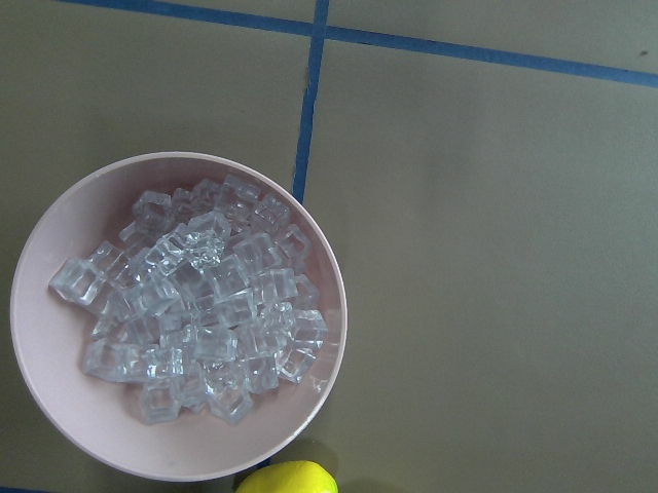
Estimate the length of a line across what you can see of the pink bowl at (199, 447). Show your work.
Physical size ≈ 20.0 cm
Opposite edges: (10, 316), (345, 316)
Size in pixels = 345 - 10 = 335 px
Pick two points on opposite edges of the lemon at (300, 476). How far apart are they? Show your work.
Physical size ≈ 6.7 cm
Opposite edges: (247, 476), (332, 476)
Size in pixels = 332 - 247 = 85 px
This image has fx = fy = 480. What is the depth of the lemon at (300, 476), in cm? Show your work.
Depth = focal length · physical size / size in pixels = 480 · 6.7 / 85 = 37.8 cm
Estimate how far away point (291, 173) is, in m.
0.378
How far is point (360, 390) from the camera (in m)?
0.390
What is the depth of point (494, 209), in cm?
38.4
